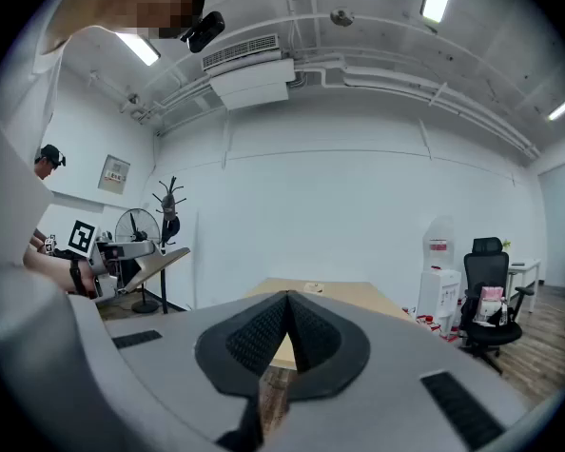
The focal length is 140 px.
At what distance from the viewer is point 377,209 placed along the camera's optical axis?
129.1 cm

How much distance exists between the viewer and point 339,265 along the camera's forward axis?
1.333m

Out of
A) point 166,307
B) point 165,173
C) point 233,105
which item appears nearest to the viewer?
point 166,307

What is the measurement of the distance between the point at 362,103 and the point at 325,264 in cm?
215.0

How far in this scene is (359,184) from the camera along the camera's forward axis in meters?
1.354

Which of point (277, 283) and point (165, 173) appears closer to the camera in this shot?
point (277, 283)

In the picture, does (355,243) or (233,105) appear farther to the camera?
(233,105)

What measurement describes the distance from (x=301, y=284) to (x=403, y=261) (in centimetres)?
107.7

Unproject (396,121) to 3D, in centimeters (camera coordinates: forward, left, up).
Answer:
(128.5, -147.3, 135.1)

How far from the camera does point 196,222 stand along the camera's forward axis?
1.782 meters

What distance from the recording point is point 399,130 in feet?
4.175

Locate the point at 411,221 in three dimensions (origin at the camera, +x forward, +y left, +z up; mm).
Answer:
(1190, -1346, 36)

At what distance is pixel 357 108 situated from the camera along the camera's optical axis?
1.421 m

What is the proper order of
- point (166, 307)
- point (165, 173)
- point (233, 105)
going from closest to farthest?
point (166, 307) < point (233, 105) < point (165, 173)

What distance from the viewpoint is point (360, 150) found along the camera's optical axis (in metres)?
1.374

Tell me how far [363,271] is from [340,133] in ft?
5.153

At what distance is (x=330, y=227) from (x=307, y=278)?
556 millimetres

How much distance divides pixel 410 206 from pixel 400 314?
3.815ft

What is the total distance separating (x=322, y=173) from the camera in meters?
1.451

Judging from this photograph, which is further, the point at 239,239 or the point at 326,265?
the point at 239,239

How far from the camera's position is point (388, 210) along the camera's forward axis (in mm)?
1261

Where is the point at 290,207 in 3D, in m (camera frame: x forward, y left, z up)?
(1.495, -0.085, 0.190)

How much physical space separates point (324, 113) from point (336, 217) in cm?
137.7
